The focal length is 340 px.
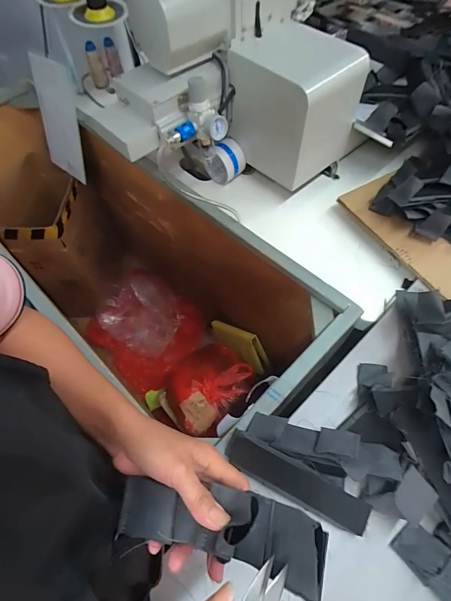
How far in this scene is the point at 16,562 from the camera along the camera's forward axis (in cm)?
16.9

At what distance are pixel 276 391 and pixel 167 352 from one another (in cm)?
92.7

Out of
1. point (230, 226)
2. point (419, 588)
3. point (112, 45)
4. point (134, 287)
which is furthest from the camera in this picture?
point (134, 287)

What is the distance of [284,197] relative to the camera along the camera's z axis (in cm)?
82.2

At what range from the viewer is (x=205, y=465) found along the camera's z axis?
277 mm

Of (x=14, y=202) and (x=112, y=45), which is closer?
(x=112, y=45)

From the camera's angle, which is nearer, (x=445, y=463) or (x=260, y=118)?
(x=445, y=463)

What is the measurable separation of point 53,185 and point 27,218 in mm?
229

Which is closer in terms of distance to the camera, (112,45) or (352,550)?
(352,550)

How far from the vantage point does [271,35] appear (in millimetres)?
722

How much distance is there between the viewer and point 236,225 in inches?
28.59

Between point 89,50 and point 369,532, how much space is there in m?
1.53

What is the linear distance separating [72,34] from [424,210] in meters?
1.26

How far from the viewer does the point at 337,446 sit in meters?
0.43

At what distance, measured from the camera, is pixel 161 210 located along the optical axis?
41.30 inches

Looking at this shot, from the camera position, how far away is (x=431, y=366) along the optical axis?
0.47 metres

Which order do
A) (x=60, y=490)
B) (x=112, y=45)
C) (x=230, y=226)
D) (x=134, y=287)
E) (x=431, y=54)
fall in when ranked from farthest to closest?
(x=134, y=287) > (x=112, y=45) > (x=431, y=54) > (x=230, y=226) > (x=60, y=490)

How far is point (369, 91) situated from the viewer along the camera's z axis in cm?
78.3

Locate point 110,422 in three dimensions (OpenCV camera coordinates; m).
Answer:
(-0.100, 0.107, 0.289)

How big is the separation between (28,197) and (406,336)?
162.2cm

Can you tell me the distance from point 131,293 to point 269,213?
34.58 inches

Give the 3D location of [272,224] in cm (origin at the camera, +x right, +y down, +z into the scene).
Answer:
(11.4, -17.9, 81.0)

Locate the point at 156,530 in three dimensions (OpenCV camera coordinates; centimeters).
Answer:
(-5.7, 19.0, 26.9)
